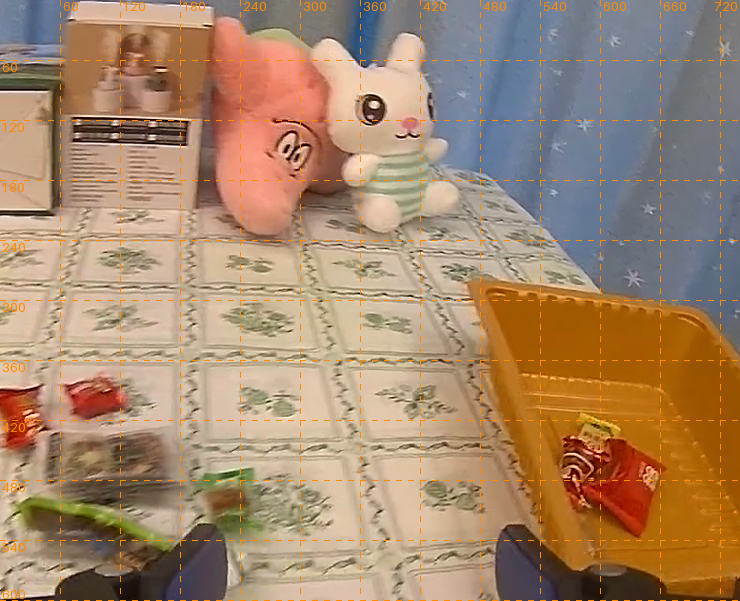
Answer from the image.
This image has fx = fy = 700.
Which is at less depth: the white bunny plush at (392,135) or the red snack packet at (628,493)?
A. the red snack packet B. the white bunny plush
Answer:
A. the red snack packet
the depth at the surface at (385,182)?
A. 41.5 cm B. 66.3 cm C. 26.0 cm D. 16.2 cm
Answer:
B. 66.3 cm
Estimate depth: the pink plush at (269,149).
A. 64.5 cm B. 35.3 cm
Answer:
A. 64.5 cm
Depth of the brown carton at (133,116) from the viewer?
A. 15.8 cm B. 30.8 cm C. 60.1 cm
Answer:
C. 60.1 cm
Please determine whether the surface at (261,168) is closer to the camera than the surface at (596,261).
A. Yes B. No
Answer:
A. Yes
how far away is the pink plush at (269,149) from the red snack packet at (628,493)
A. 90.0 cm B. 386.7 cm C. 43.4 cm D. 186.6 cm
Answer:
C. 43.4 cm
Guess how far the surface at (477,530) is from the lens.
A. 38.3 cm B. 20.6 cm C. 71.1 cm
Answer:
A. 38.3 cm
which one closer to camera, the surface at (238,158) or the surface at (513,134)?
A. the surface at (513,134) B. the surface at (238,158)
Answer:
B. the surface at (238,158)
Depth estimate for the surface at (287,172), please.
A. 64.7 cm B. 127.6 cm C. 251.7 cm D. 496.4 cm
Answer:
A. 64.7 cm
